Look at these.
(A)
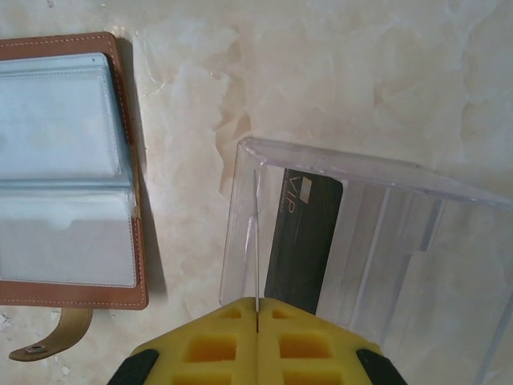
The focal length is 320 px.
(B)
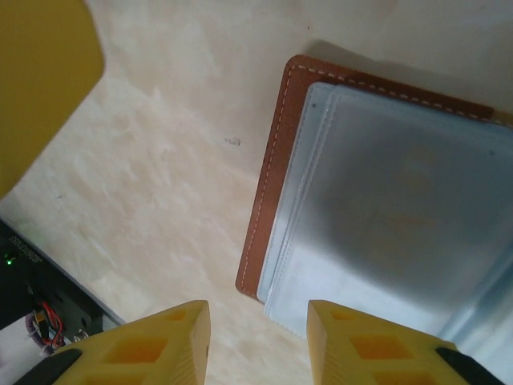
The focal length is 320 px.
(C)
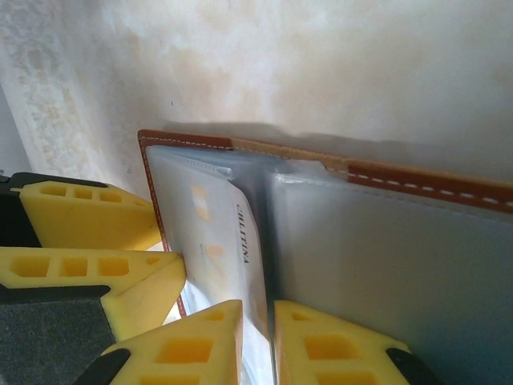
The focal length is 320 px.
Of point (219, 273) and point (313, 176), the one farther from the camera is point (219, 273).
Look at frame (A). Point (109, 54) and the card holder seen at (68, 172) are three inches apart.
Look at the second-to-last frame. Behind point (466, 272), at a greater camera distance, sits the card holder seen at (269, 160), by one inch.
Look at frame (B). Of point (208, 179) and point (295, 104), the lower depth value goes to point (295, 104).
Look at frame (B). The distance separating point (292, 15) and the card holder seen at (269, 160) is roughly two inches.
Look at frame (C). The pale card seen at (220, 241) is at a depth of four inches.
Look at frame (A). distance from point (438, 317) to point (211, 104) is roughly seven inches
